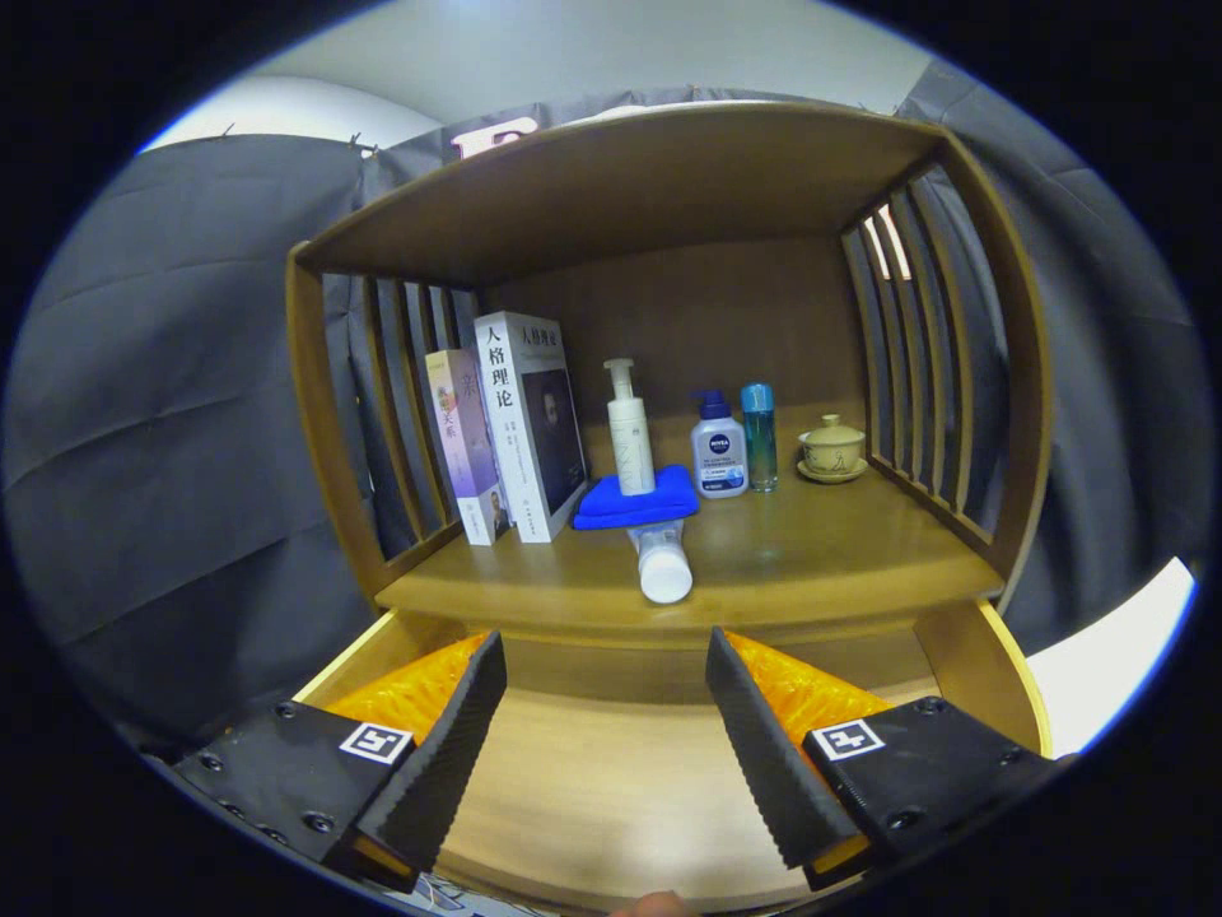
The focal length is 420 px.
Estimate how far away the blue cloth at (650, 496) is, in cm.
46.0
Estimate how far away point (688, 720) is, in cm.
27.8
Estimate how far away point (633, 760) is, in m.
0.243
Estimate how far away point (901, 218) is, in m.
0.240
